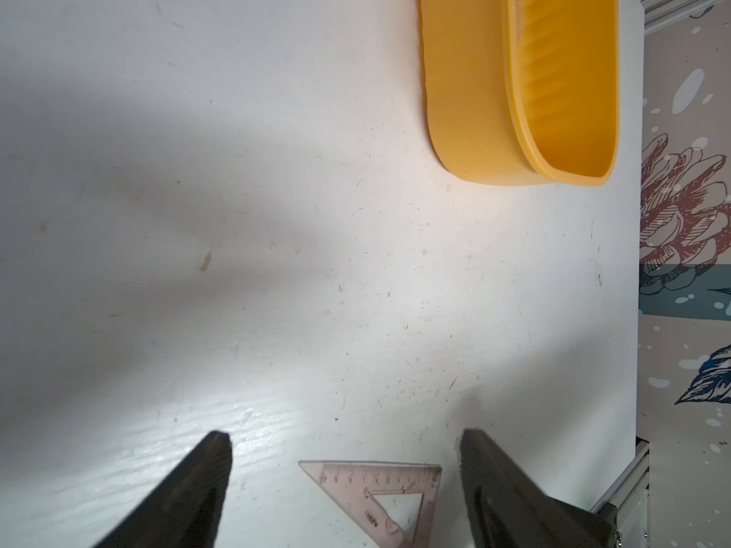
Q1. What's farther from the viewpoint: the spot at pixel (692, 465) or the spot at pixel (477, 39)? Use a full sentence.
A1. Between the spot at pixel (692, 465) and the spot at pixel (477, 39), the more distant from the lens is the spot at pixel (692, 465).

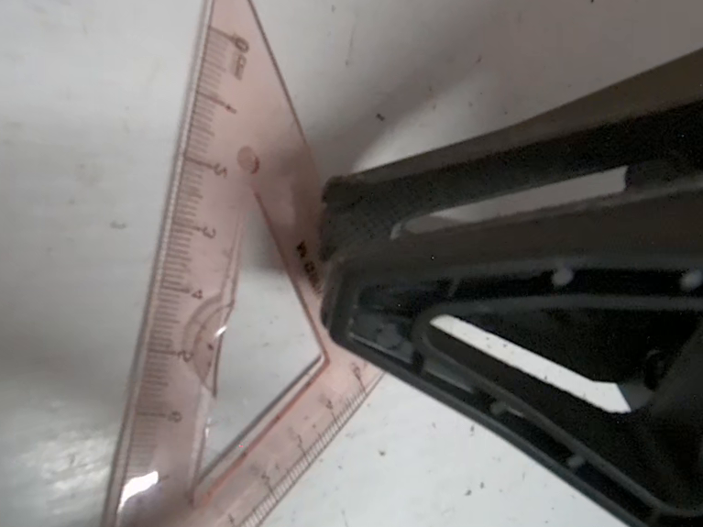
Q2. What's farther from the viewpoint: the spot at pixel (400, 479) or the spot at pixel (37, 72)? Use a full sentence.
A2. Between the spot at pixel (400, 479) and the spot at pixel (37, 72), the more distant from the lens is the spot at pixel (400, 479).

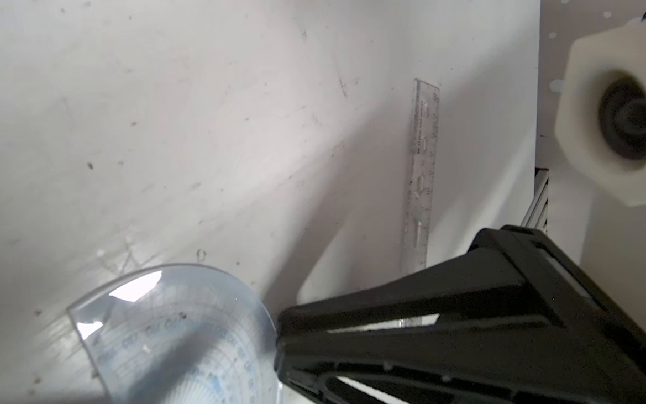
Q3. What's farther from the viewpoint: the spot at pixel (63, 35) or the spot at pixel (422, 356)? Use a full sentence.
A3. Between the spot at pixel (63, 35) and the spot at pixel (422, 356), the more distant from the lens is the spot at pixel (422, 356).

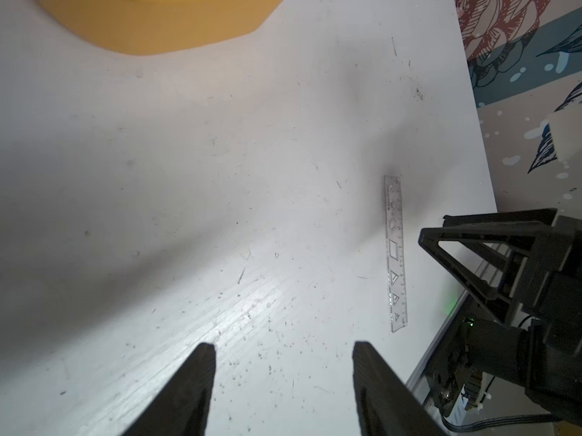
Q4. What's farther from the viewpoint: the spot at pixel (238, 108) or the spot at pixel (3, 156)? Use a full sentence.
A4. Between the spot at pixel (238, 108) and the spot at pixel (3, 156), the more distant from the lens is the spot at pixel (238, 108).

